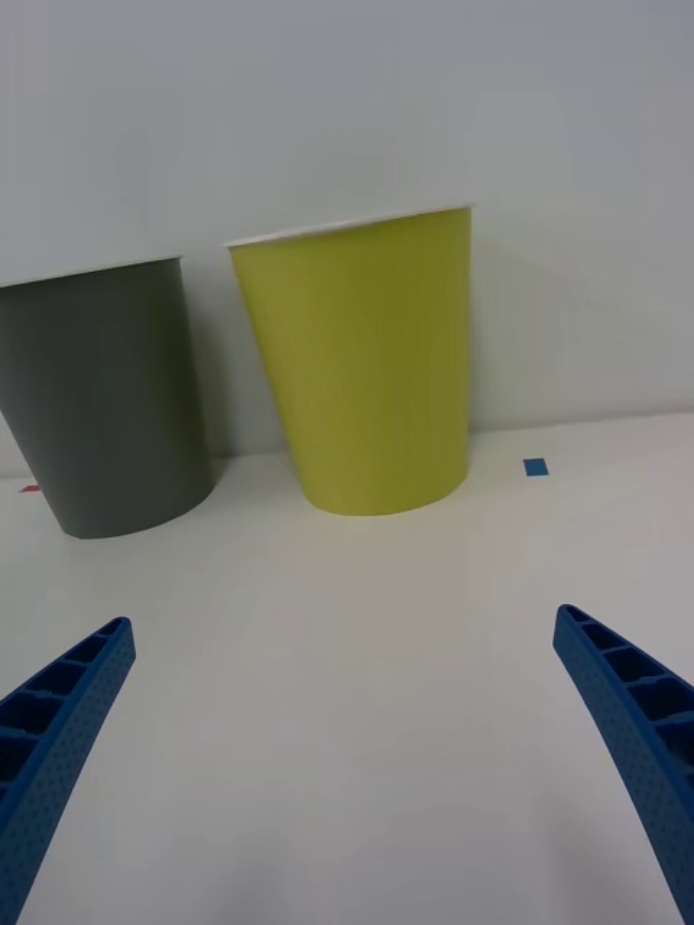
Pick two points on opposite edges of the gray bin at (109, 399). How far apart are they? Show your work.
Real size: about 23.3 cm
Edges: (79, 273), (123, 535)
Size in the image = sqrt((123 - 79)^2 + (535 - 273)^2) = 266 px
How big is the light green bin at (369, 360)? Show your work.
Real size: about 23.1 cm
Edges: (348, 223), (388, 514)
Size in the image = sqrt((388 - 348)^2 + (514 - 223)^2) = 294 px
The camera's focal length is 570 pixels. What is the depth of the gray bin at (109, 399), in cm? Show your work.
Depth = focal length * real size / size in the image = 570 * 23.3 / 266 = 49.9 cm
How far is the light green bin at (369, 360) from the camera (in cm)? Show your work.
Depth = focal length * real size / size in the image = 570 * 23.1 / 294 = 44.8 cm
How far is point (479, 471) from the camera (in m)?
0.537
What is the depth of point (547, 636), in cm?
31.9
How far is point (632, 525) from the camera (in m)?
0.410
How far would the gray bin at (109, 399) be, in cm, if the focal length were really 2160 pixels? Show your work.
Depth = focal length * real size / size in the image = 2160 * 23.3 / 266 = 189.2 cm
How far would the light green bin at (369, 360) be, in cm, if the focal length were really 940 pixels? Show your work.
Depth = focal length * real size / size in the image = 940 * 23.1 / 294 = 73.9 cm
